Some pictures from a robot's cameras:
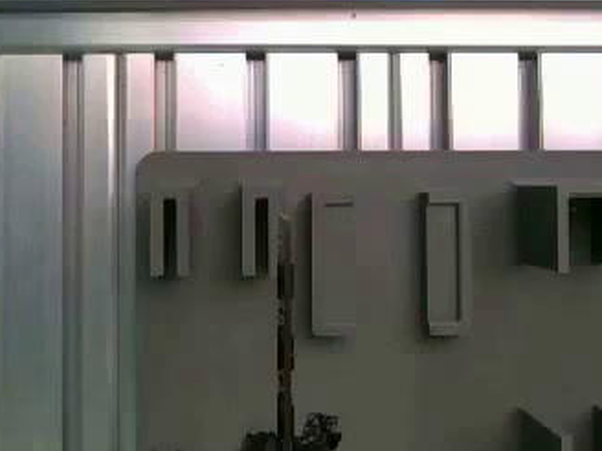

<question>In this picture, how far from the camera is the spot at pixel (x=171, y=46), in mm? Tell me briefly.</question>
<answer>That's 268 mm.</answer>
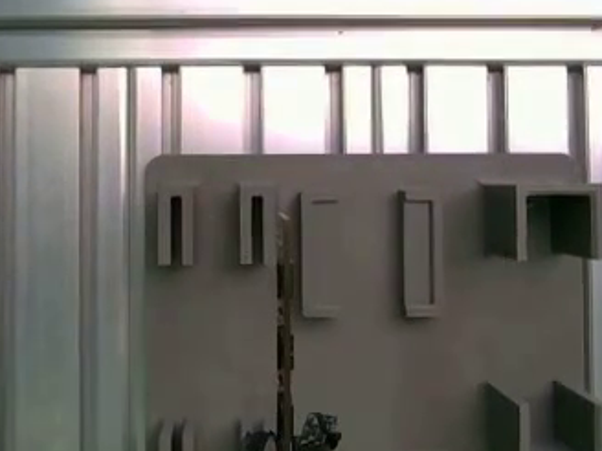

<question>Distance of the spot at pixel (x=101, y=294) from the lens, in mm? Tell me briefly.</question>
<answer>I'd say 343 mm.</answer>
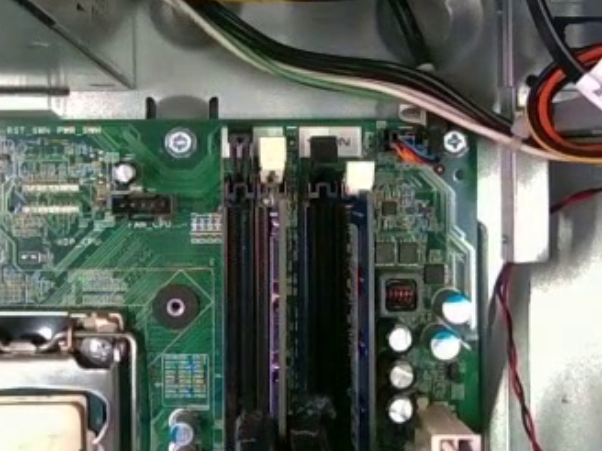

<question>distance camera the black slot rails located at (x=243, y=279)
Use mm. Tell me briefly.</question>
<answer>It's roughly 178 mm from the lens.</answer>
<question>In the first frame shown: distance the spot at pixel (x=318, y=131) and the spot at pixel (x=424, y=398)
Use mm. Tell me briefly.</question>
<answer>Around 115 mm.</answer>
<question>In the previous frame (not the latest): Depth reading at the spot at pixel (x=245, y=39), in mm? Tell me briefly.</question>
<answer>344 mm, roughly.</answer>
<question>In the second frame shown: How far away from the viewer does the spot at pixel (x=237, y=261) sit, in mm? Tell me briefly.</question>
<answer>343 mm, roughly.</answer>
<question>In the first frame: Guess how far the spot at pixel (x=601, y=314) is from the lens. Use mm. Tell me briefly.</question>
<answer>Around 298 mm.</answer>
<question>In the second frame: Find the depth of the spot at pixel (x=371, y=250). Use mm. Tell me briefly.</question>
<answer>I'd say 349 mm.</answer>
